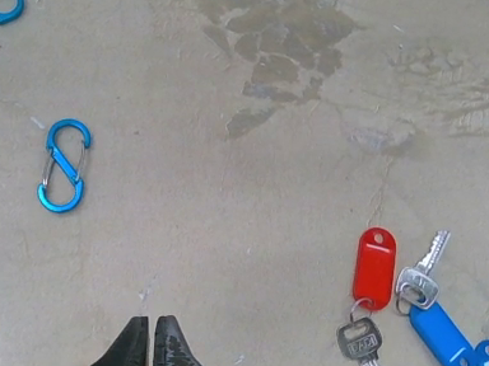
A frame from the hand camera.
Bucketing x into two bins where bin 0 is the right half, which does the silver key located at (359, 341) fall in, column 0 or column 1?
column 0
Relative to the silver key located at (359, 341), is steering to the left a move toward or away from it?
away from
